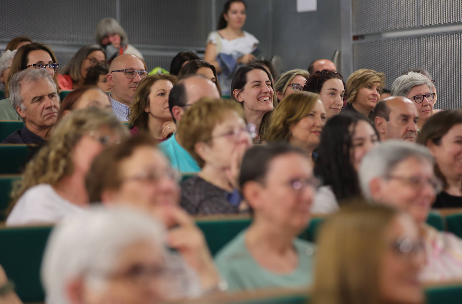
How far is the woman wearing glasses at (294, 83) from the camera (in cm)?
883.3
